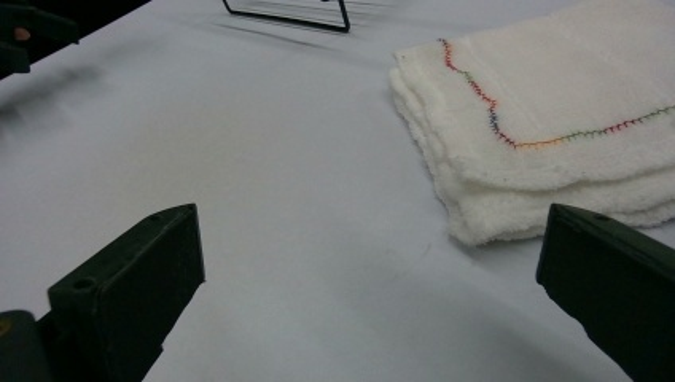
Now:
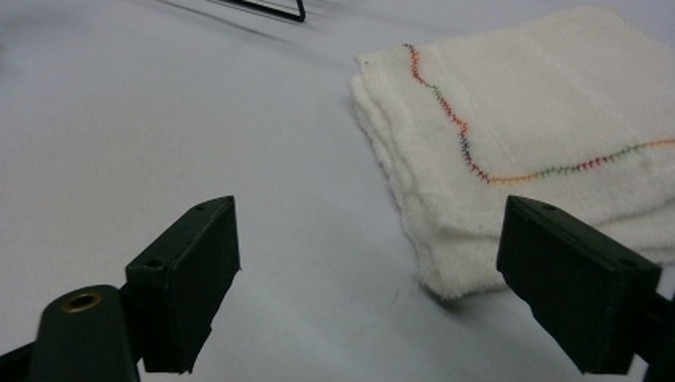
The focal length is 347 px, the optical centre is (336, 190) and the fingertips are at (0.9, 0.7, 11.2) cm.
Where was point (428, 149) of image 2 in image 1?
[458, 123]
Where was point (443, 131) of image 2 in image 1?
[473, 108]
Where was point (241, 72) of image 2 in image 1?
[293, 76]
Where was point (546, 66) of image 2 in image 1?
[576, 46]
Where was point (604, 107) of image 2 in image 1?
[633, 77]
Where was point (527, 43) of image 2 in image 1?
[557, 29]
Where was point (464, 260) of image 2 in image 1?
[489, 209]
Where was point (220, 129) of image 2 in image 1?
[273, 123]
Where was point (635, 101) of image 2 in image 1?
[669, 68]
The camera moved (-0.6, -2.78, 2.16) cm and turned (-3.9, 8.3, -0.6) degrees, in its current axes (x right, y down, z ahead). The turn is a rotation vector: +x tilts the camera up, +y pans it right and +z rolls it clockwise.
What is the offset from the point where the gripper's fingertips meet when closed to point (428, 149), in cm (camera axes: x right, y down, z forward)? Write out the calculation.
In image 1: (458, 123)
Lens distortion: small
Corrected for the turn = (458, 123) rotated by (3.9, -8.3, 0.6) degrees = (406, 102)
Parallax in y = 102 − 149 = -47 px
Pixels from centre = 102 − 190 = -88 px
Depth = (focal length × move down − pixels from centre × move ahead) ÷ parallax = (347 × (-2.78) − (-88) × 2.16) ÷ (-47) = (-964.66 − (-190.08)) ÷ (-47) = -774.58 ÷ (-47) = 16.5 cm
Right of the camera = (x − centre x) × depth ÷ focal length = (428 − 336) × 16.5 ÷ 347 = 4.4 cm
Down from the camera = (y − centre y) × depth ÷ focal length = (149 − 190) × 16.5 ÷ 347 = -1.9 cm
From the fingertips = (right, down, depth) − fingertips = (4.4, -1.9, 16.5) − (0.9, 0.7, 11.2) = (3.5, -2.6, 5.3) cm
Between the fingers? no
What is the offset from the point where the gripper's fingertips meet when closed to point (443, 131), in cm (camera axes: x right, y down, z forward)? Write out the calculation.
In image 1: (473, 108)
Lens distortion: small
Corrected for the turn = (473, 108) rotated by (3.9, -8.3, 0.6) degrees = (420, 88)
Parallax in y = 88 − 131 = -43 px
Pixels from centre = 88 − 190 = -102 px
Depth = (focal length × move down − pixels from centre × move ahead) ÷ parallax = (347 × (-2.78) − (-102) × 2.16) ÷ (-43) = (-964.66 − (-220.32)) ÷ (-43) = -744.34 ÷ (-43) = 17.3 cm
Right of the camera = (x − centre x) × depth ÷ focal length = (443 − 336) × 17.3 ÷ 347 = 5.3 cm
Down from the camera = (y − centre y) × depth ÷ focal length = (131 − 190) × 17.3 ÷ 347 = -2.9 cm
From the fingertips = (right, down, depth) − fingertips = (5.3, -2.9, 17.3) − (0.9, 0.7, 11.2) = (4.4, -3.6, 6.1) cm
Between the fingers? no
